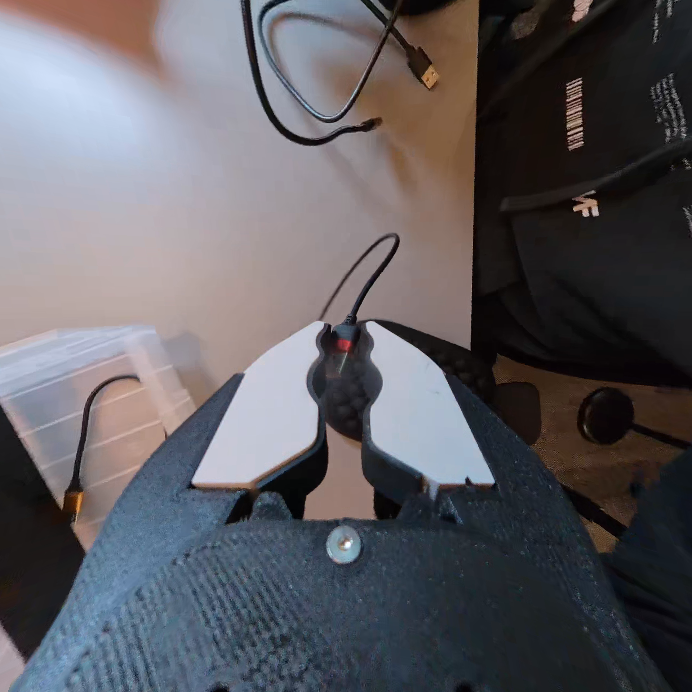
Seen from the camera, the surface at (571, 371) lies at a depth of 414 millimetres.
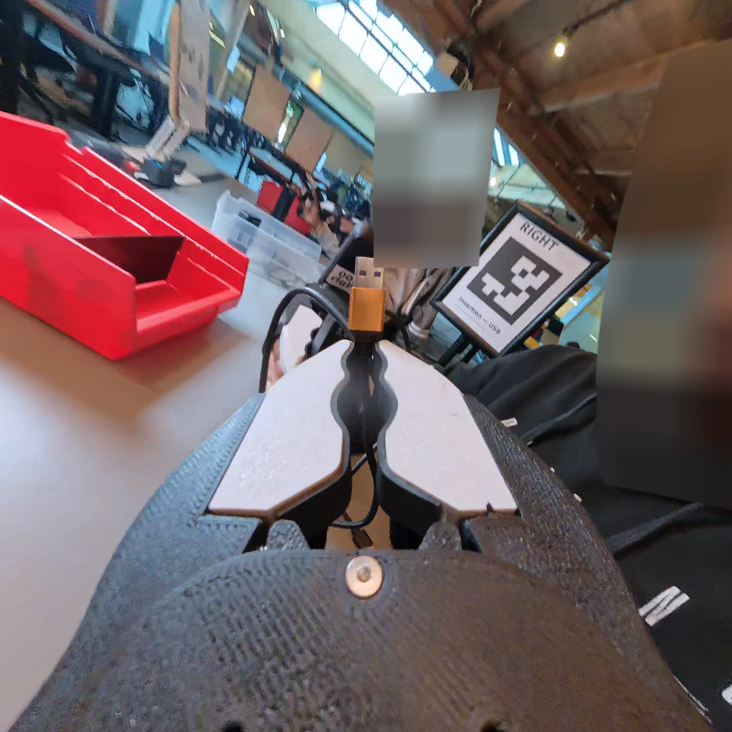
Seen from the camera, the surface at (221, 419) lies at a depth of 331 millimetres.
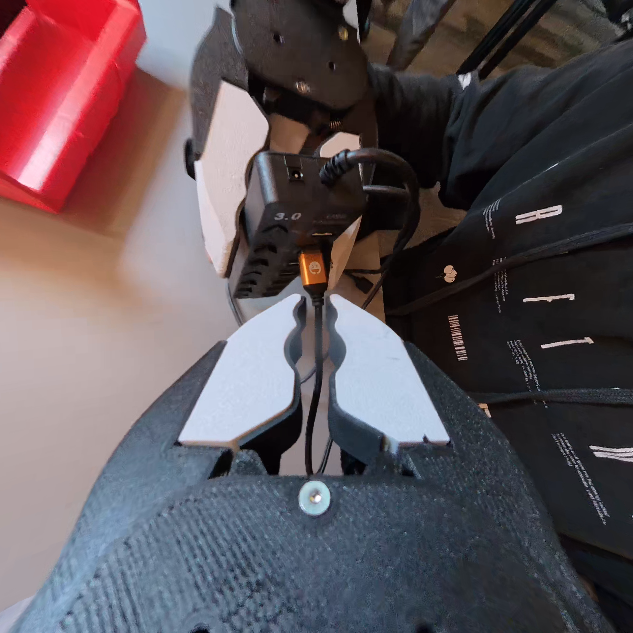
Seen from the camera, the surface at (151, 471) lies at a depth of 57 millimetres.
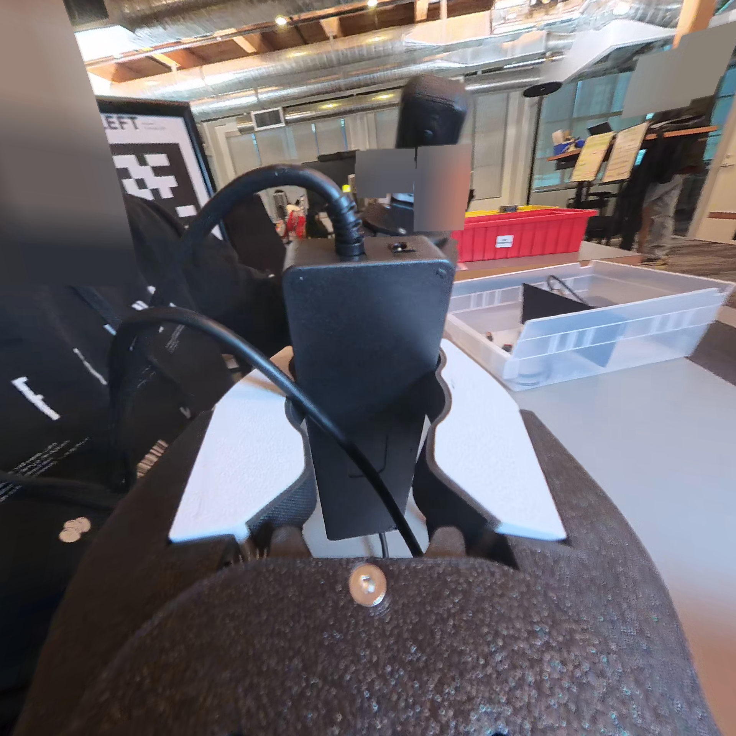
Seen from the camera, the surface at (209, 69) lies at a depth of 4484 millimetres.
